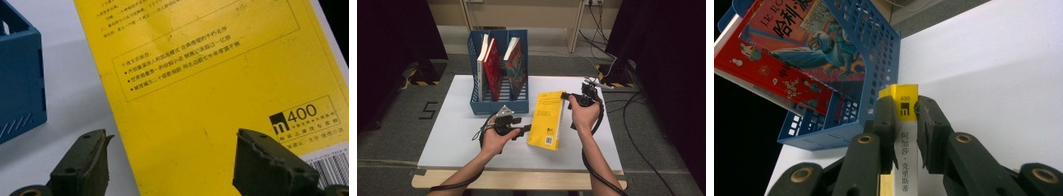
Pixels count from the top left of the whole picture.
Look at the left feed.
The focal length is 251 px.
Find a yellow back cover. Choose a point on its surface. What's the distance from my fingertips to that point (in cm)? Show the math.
Where the fingertips would meet: at (173, 145), depth ≈ 11.4 cm
Yellow back cover: at (213, 95), depth ≈ 16.8 cm
Ahead = object depth - fingertip depth = 16.8 - 11.4 = 5.4 cm
Right of the fingertips ≈ 3.2 cm
Down from the fingertips ≈ -3.0 cm
Total distance = √(ahead² + right² + down²) = √(5.4² + 3.2² + (-3.0)²) = 7.0 cm
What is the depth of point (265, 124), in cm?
16.0
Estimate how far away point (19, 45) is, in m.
0.156
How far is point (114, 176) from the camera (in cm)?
20.8
